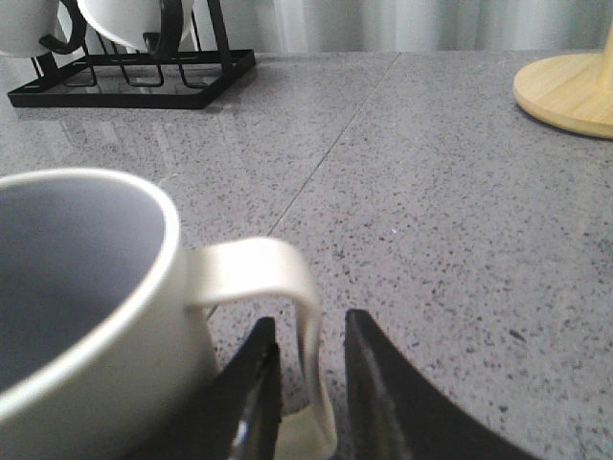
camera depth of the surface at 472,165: 0.289 meters.
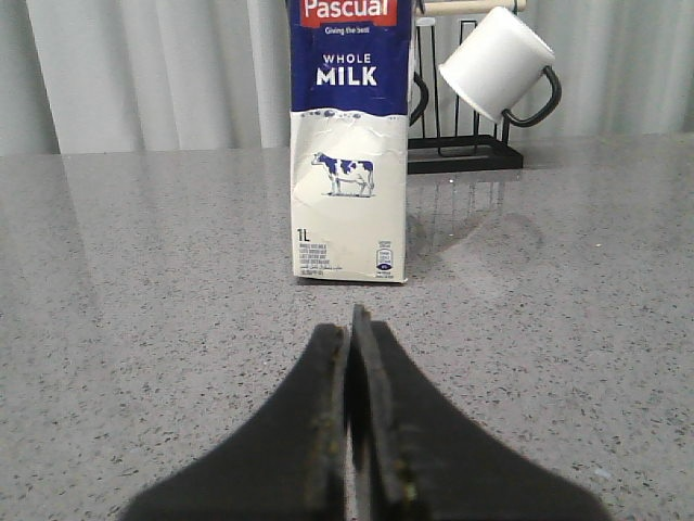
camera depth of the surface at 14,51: 0.752 meters.
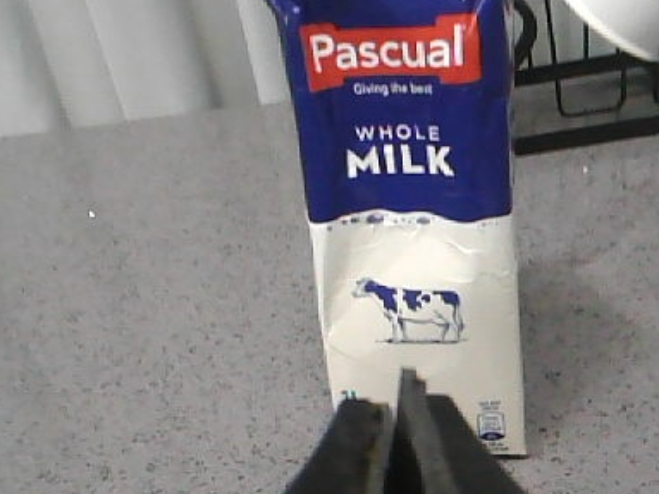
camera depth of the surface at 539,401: 0.356 meters.
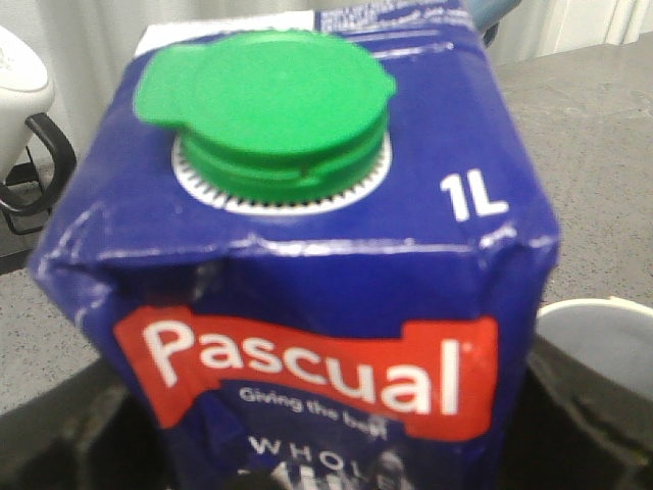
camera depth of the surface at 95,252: 0.059 meters.
